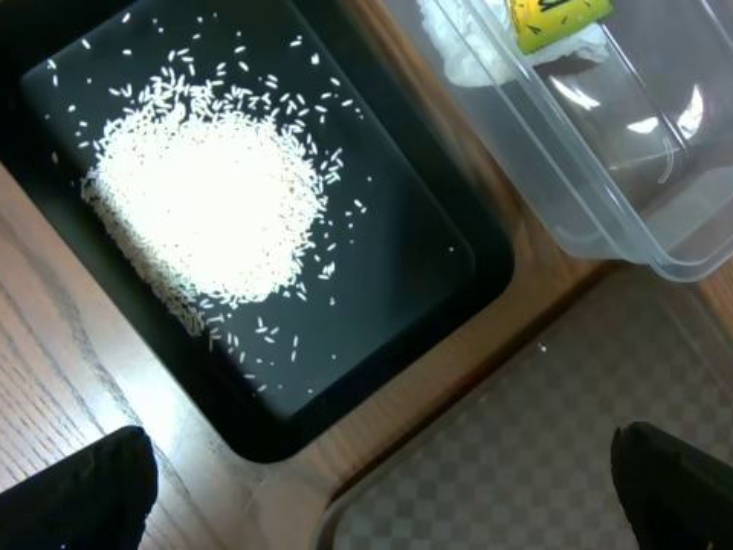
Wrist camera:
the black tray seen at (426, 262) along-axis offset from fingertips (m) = 0.210
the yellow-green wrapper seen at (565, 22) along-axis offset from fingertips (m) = 0.239
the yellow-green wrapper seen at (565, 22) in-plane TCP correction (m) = right by 0.102, up by 0.078
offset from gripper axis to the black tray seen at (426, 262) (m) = right by 0.028, down by 0.056
